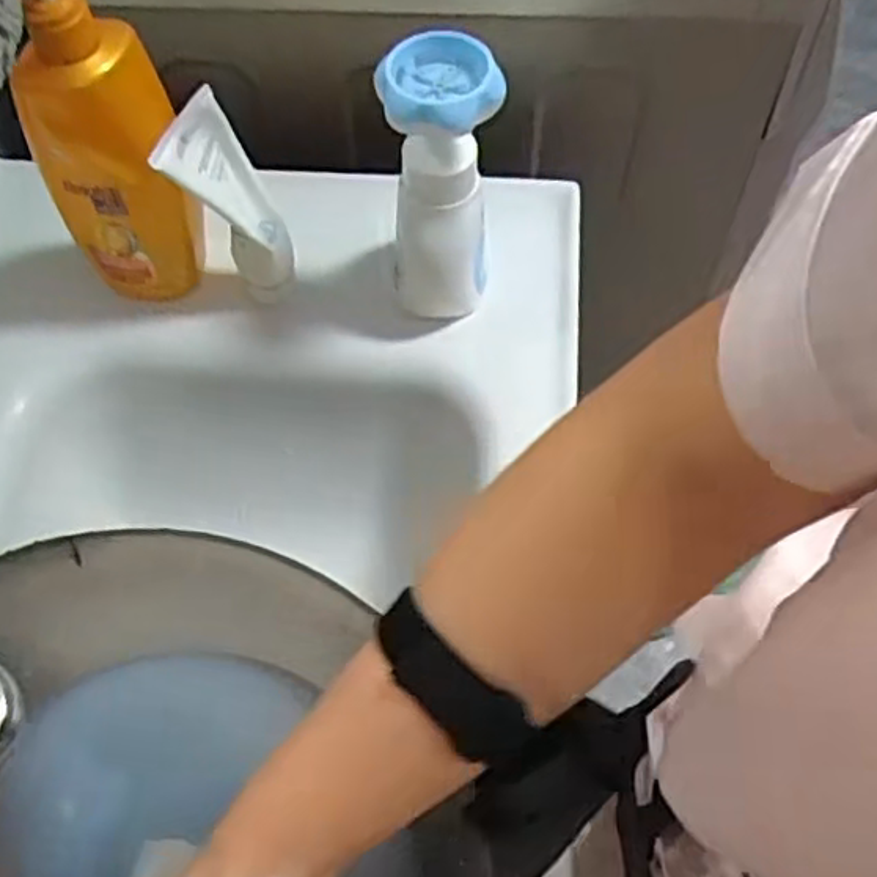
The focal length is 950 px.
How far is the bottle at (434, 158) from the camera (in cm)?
59.5
